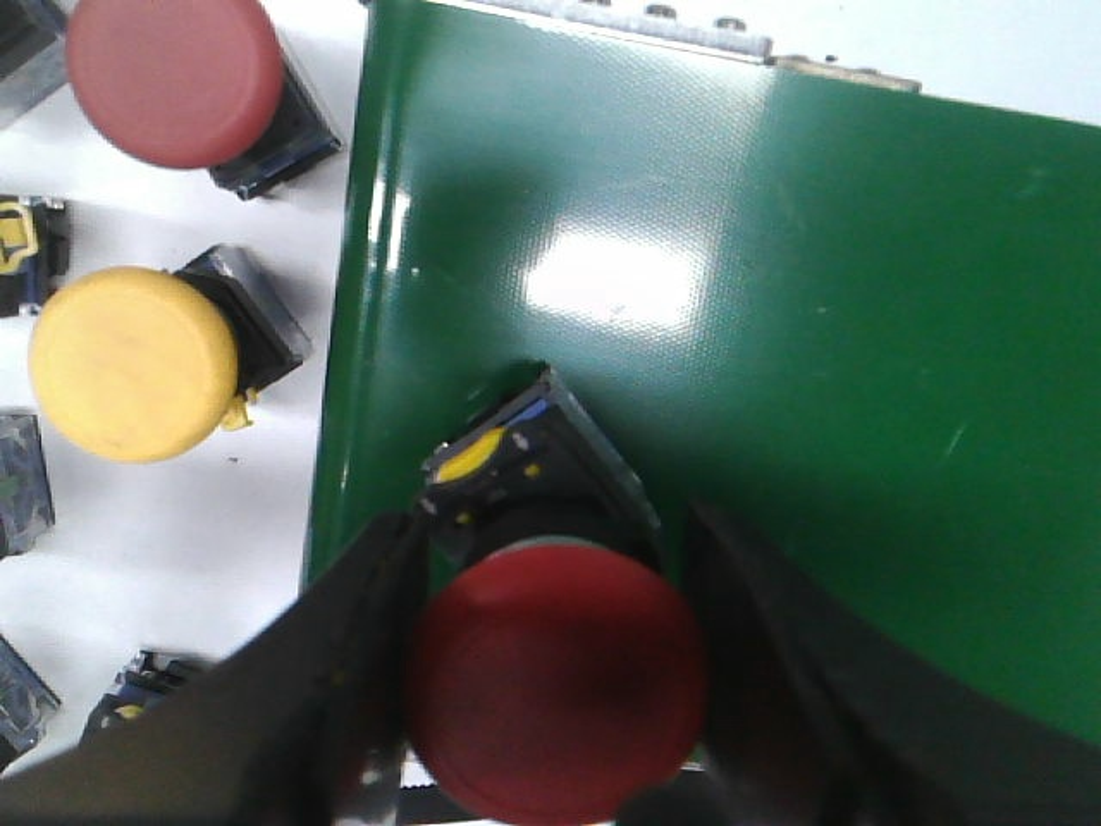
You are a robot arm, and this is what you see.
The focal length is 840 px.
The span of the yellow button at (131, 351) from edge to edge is 38 millimetres.
